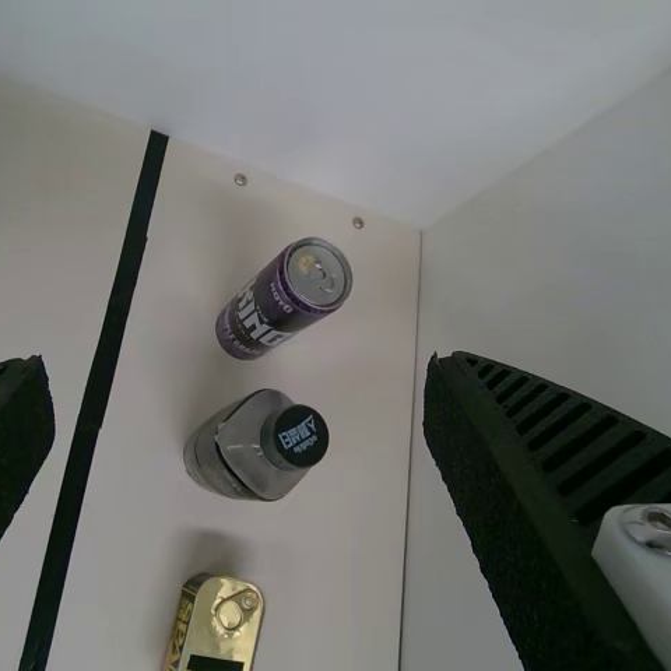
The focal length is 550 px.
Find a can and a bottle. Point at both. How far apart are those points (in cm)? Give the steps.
Can: at (302, 285), depth ≈ 38.2 cm
Bottle: at (259, 446), depth ≈ 34.9 cm
Gap across the image ≈ 10.9 cm
Depth gap = 38.2 - 34.9 = 3.3 cm
Distance = √(gap across the image² + depth gap²) = √(10.9² + 3.3²) = 11.4 cm
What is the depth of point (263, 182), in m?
0.575
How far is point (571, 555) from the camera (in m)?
0.063
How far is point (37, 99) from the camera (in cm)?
49.8
